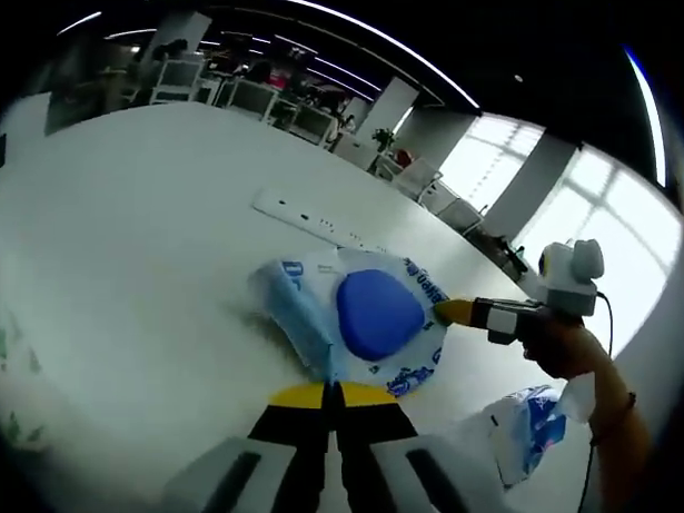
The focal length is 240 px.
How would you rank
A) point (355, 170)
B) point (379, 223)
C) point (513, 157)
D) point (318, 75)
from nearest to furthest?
point (379, 223)
point (355, 170)
point (513, 157)
point (318, 75)

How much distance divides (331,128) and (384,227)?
2356 mm

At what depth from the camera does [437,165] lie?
393.3cm

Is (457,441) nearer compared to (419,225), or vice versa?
(457,441)

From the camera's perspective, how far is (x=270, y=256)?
188 mm

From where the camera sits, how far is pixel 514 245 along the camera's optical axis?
2144 millimetres

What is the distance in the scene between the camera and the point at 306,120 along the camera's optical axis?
2.241m

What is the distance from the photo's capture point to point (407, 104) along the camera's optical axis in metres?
4.416

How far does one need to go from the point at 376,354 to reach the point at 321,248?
12.7cm

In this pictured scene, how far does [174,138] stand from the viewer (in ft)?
0.876

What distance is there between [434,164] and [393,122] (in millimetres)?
1565

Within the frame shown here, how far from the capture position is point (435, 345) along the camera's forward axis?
7.14 inches

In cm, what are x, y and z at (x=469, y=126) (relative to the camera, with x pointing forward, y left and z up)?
(344.8, -241.4, 250.4)

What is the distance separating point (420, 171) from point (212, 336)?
8.664 feet

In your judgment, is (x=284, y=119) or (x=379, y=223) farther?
(x=284, y=119)

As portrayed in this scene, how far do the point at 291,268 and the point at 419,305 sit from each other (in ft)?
0.416

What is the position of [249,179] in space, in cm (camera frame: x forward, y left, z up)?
(27.9, 12.0, 10.2)

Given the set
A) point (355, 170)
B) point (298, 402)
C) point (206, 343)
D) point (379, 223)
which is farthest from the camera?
point (355, 170)

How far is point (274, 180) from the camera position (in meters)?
0.315

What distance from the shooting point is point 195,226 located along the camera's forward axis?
6.45 inches

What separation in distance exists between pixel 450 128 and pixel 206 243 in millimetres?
5121

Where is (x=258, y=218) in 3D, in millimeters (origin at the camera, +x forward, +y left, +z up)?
(221, 82, 38)
